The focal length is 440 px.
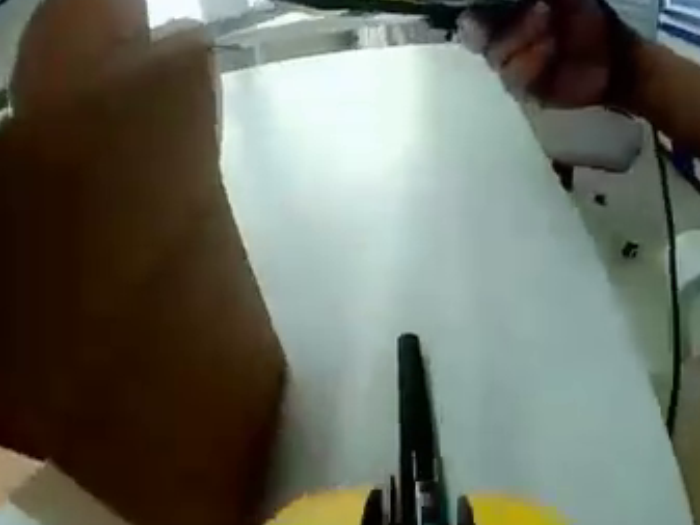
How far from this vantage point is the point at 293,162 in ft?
1.142

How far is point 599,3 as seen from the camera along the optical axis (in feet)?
0.658

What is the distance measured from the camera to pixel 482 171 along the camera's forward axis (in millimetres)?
290

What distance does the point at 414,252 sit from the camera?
0.740 feet

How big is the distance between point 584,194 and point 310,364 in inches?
68.81

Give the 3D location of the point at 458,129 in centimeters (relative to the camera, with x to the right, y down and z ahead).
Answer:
(9.0, -11.5, 35.8)

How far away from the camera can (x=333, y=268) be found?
0.225m

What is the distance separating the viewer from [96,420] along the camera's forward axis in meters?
0.071

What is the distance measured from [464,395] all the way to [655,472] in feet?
0.249

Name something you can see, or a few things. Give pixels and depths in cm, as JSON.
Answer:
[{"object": "open brown paper box", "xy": [94, 279], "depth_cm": 7.3}, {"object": "white table", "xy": [418, 216], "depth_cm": 25.2}]

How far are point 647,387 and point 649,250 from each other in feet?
4.778

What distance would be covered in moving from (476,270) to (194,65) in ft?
0.515

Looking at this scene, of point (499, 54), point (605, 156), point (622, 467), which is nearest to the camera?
point (622, 467)

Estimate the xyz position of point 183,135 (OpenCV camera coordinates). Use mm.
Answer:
(-42, -31, 100)

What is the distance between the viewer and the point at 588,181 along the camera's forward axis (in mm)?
1676

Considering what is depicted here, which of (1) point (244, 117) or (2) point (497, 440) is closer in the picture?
(2) point (497, 440)

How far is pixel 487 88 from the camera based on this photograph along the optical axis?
0.459 meters

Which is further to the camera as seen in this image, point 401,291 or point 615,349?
point 401,291
